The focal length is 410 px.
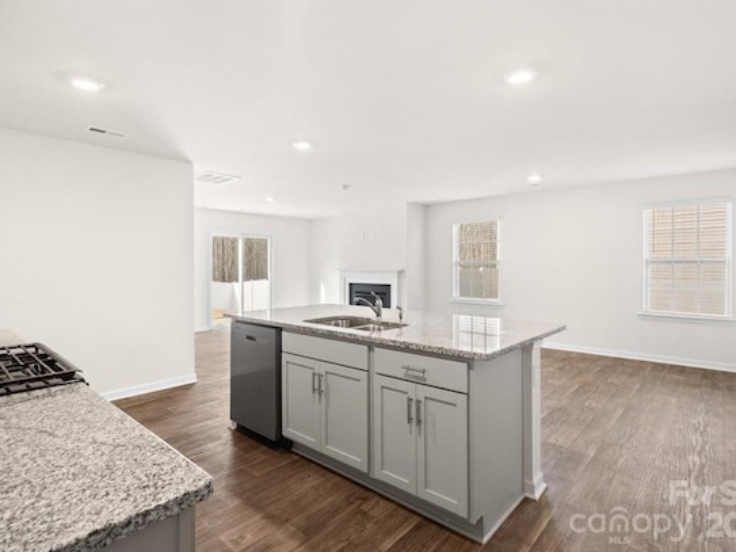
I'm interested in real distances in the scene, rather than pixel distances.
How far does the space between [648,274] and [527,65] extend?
4343 mm

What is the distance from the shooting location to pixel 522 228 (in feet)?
21.3

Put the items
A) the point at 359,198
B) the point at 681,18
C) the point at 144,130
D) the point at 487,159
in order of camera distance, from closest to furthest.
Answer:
the point at 681,18
the point at 144,130
the point at 487,159
the point at 359,198

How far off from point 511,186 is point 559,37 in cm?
401

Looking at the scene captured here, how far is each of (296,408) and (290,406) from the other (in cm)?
6

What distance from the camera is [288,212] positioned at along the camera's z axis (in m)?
8.63

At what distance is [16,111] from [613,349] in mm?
6866

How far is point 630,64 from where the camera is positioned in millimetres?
2271

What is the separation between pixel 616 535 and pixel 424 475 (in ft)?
3.18

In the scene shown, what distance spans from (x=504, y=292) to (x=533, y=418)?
4654 millimetres

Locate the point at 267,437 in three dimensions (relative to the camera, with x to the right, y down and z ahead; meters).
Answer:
(-0.71, 1.14, 2.96)

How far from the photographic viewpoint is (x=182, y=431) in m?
3.24

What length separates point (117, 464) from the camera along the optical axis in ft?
2.73

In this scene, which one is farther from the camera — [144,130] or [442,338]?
[144,130]

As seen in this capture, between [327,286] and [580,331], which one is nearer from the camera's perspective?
[580,331]

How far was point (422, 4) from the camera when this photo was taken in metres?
1.77

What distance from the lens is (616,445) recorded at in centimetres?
296

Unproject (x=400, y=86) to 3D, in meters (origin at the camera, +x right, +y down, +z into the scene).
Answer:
(0.21, -1.19, 2.56)

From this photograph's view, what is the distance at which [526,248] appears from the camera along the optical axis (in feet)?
21.2

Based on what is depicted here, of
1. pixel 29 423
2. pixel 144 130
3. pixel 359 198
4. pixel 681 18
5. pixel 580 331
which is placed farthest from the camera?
pixel 359 198

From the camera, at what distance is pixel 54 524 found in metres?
0.65

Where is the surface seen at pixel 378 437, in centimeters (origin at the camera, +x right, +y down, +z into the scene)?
(6, 89, 228)

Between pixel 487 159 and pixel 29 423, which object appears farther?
pixel 487 159
